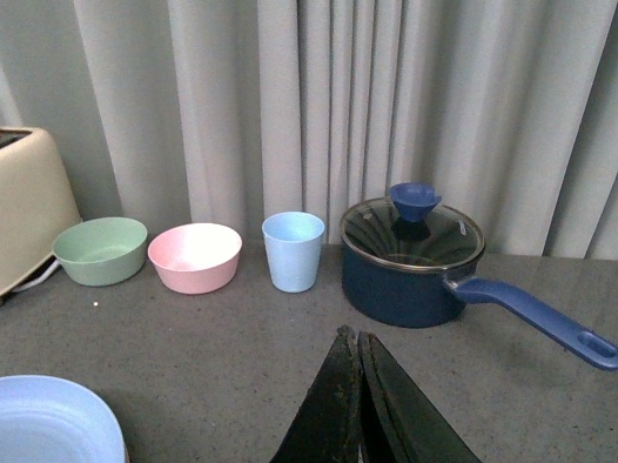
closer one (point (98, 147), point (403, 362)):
Point (403, 362).
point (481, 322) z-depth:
0.542 m.
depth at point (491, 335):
0.522 m.
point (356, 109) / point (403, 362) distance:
0.306 m.
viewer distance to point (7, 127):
0.634 m.
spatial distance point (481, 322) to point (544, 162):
0.233 m.
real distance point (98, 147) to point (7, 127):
0.116 m.
